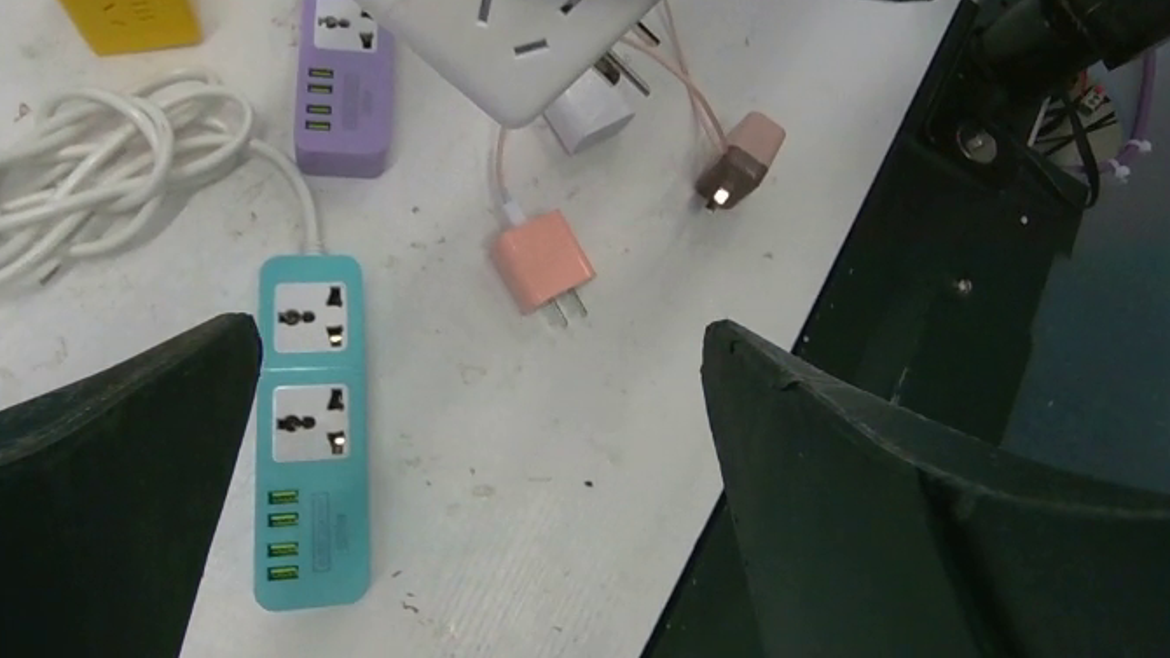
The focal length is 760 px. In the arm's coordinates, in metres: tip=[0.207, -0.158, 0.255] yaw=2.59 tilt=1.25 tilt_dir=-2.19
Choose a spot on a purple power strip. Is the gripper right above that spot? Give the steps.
Purple power strip: pixel (346, 47)
Where the gripper would land: (395, 448)
Offset right in the image ≈ -0.041 m
Offset up in the image ≈ 0.207 m
Image right, in the arm's axes = (cos(yaw), sin(yaw)) = (cos(2.59), sin(2.59)) = (-0.852, 0.524)
Image up, in the arm's axes = (-sin(yaw), cos(yaw)) = (-0.524, -0.852)
Move = offset right × image right + offset up × image up = -0.041 × (-0.852, 0.524) + 0.207 × (-0.524, -0.852) = (-0.074, -0.198) m
Target = tip + move = (0.207, -0.158) + (-0.074, -0.198) = (0.133, -0.356) m
Length of the move = √((-0.074)² + (-0.198)²) = 0.211 m
Lined up (within 0.02 m)? 0.211 ≥ 0.02, so no
